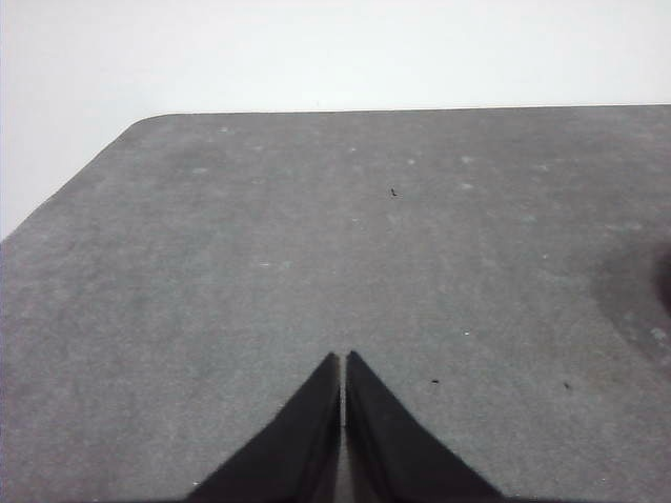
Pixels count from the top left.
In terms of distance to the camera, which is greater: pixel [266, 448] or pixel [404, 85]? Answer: Pixel [404, 85]
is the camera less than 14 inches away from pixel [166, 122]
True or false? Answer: False
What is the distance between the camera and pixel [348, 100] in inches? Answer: Around 27 inches
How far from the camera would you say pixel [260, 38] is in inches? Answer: Around 25 inches
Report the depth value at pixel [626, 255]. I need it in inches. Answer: Around 15 inches
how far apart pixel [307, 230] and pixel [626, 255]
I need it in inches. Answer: Around 10 inches
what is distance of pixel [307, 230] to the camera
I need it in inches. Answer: Around 16 inches
